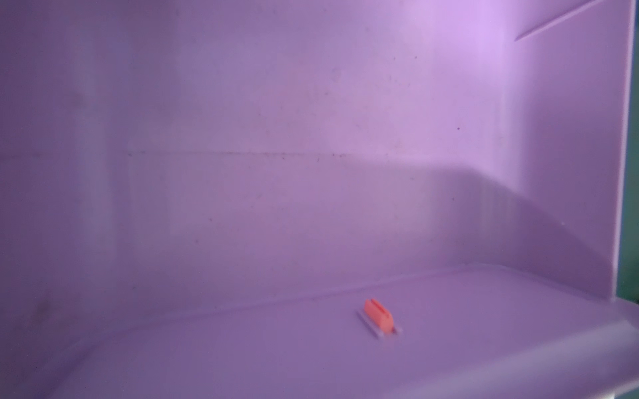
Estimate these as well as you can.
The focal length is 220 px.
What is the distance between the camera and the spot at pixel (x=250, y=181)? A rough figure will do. 10 centimetres
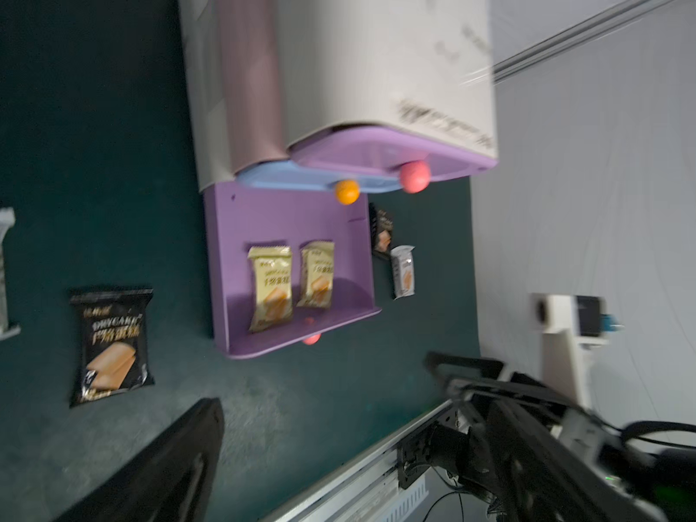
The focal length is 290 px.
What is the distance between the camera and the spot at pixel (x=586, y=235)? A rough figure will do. 62 centimetres
